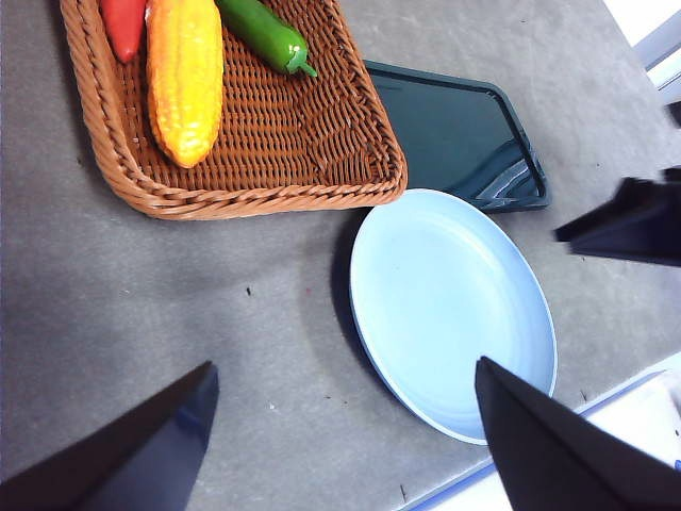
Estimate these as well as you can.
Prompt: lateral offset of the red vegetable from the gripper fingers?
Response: Best guess: 14.0 cm to the left.

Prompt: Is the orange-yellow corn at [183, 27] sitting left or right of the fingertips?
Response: I'd say left.

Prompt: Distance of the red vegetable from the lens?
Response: Somewhere near 30.8 cm.

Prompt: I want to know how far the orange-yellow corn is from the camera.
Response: Approximately 29.7 cm.

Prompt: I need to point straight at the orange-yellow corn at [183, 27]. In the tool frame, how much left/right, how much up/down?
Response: Go 10.2 cm to the left and 9.8 cm up.

